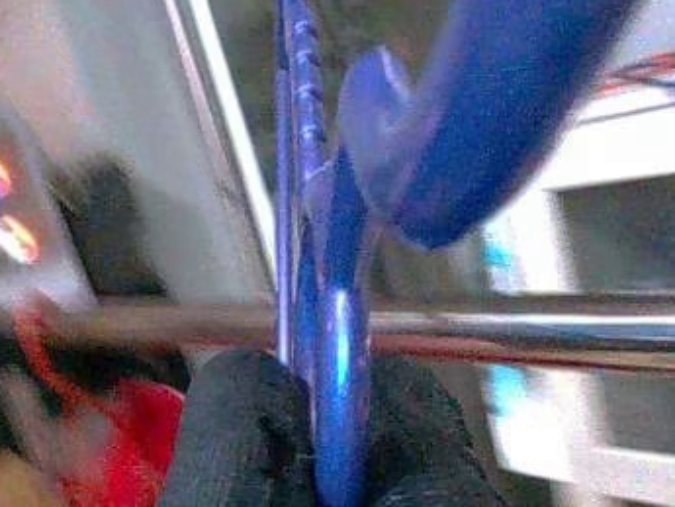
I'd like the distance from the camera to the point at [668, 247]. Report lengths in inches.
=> I'd say 39.6 inches.
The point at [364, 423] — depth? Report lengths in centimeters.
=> Roughly 7.0 centimeters from the viewpoint.
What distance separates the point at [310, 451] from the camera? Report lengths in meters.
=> I'd say 0.069 meters.
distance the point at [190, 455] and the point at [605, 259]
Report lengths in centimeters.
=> About 90.5 centimeters, straight-line.
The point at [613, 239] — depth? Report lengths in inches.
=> Depth: 36.4 inches.
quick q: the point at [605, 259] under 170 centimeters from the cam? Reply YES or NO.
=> YES
